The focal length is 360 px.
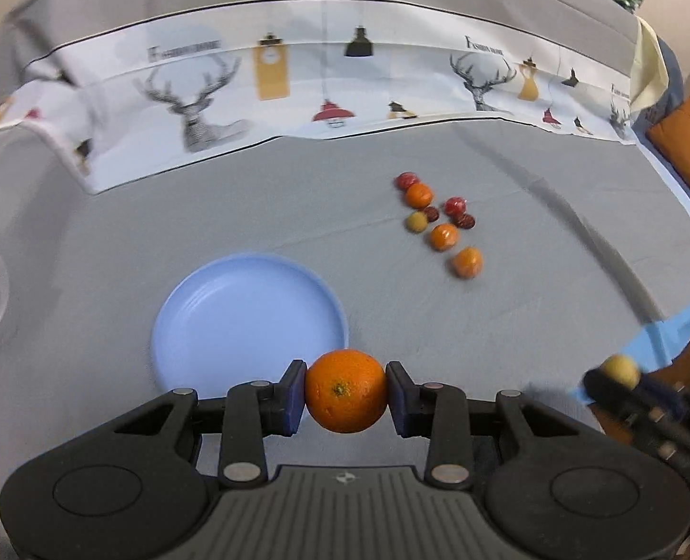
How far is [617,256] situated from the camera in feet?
1.512

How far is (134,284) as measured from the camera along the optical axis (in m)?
0.370

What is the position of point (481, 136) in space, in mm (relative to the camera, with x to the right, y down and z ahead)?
(270, -286, 623)

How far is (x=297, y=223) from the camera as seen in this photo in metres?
0.457

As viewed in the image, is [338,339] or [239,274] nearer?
[338,339]

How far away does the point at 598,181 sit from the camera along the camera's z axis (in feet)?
2.050

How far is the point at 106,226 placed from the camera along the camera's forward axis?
1.345ft

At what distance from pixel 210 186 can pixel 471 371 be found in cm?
42.5

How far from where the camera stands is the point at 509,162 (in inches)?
23.21

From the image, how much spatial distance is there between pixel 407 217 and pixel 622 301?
0.387m

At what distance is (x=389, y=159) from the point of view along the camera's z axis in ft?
1.810

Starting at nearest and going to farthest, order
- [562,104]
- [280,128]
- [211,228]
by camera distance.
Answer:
[211,228]
[280,128]
[562,104]

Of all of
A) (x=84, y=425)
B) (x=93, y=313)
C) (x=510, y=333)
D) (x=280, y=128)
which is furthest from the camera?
(x=280, y=128)

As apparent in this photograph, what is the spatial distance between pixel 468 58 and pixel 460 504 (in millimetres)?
801

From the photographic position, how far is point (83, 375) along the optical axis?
0.281 m

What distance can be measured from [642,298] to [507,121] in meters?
0.473

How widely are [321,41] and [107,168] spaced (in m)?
0.434

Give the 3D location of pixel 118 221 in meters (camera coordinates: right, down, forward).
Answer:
(-0.319, -0.082, 0.420)

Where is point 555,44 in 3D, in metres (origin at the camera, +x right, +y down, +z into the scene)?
(0.521, -0.587, 0.616)

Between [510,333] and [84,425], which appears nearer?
[84,425]

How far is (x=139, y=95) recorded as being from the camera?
0.469 m

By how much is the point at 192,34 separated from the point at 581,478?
27.06 inches

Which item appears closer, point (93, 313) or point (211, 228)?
point (93, 313)
